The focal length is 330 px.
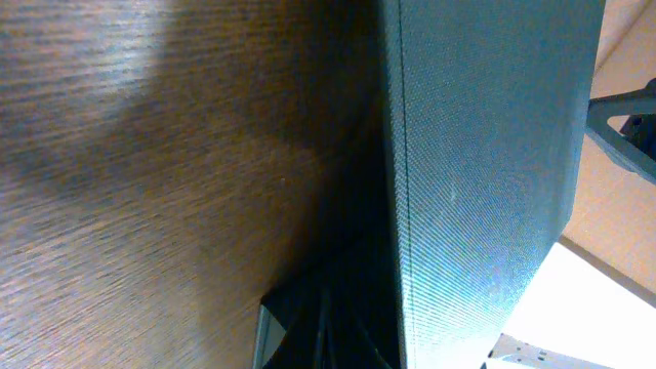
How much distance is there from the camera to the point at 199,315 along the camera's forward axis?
117 millimetres

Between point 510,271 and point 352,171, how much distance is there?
3.16 inches

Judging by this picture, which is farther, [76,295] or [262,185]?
[262,185]

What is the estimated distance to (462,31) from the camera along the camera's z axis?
0.073 m

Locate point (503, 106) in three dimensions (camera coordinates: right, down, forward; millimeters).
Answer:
(53, -24, 100)

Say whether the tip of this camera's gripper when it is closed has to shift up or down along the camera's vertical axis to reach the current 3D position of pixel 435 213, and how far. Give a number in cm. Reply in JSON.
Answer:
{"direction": "up", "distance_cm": 2.7}

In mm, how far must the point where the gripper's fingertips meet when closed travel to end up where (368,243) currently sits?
90

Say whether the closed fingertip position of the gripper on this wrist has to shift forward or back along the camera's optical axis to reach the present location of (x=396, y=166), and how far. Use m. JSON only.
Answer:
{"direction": "back", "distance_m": 0.030}

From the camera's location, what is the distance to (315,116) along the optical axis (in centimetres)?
9.7

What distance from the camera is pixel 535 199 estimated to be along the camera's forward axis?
0.146 meters

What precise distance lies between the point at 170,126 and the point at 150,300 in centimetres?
5.6

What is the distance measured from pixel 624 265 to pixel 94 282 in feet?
3.640

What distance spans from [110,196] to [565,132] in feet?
0.624

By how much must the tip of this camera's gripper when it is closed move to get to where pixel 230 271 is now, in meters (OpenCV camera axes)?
(-0.033, -0.004, 0.020)

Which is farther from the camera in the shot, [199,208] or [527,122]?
[527,122]

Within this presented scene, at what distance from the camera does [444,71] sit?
7.1 cm

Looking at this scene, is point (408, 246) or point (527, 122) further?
point (527, 122)

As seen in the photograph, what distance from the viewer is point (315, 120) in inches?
3.85

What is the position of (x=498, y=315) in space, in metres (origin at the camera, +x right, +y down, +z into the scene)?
(0.073, 0.056, 0.143)

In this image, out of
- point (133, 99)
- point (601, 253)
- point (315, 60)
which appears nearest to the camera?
point (133, 99)

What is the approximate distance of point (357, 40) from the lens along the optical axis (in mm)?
90

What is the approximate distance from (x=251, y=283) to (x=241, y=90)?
0.084 m

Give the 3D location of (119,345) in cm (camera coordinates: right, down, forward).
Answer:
(-6.1, 4.7, 9.6)

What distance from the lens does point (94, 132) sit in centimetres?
5.7

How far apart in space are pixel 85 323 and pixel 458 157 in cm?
10.2

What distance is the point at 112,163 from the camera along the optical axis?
63 millimetres

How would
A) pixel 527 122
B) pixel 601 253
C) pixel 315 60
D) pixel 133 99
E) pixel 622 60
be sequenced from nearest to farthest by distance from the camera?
pixel 133 99 < pixel 315 60 < pixel 527 122 < pixel 622 60 < pixel 601 253
